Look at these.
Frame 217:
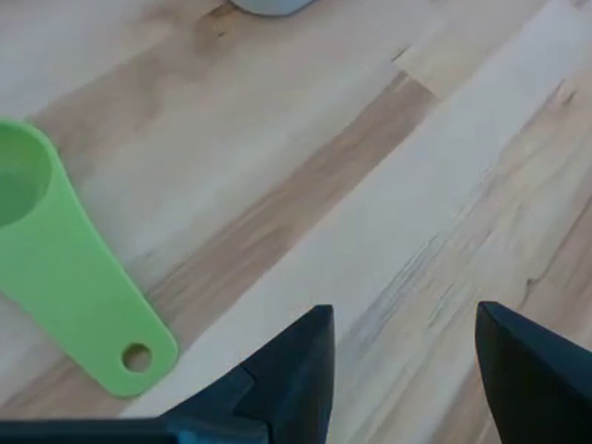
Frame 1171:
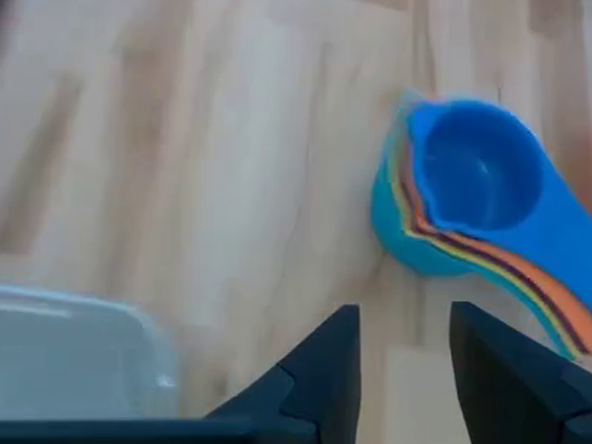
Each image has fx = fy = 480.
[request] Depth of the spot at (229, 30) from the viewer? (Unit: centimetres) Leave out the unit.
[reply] 27.7
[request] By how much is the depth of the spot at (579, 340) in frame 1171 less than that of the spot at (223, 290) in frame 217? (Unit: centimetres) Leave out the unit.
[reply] 4.8
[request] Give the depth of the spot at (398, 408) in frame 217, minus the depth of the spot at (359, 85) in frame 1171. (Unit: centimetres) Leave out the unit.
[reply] -5.5
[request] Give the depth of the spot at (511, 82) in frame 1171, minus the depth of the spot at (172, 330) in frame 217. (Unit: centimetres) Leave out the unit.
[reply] 5.8
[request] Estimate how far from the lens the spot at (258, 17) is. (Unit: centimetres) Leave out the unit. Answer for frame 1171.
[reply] 28.2
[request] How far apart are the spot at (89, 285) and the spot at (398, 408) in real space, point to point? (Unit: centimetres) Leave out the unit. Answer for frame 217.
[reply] 14.8
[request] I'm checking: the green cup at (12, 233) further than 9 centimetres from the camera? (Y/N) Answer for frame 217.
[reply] Y.
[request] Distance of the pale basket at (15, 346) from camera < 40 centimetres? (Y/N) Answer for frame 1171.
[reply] Y.
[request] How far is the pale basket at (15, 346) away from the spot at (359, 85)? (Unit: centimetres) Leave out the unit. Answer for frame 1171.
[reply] 21.0
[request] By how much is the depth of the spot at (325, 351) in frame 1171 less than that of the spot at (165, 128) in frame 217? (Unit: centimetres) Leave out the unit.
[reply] 20.1
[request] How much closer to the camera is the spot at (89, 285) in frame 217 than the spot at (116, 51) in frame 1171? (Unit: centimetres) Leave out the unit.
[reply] 5.4
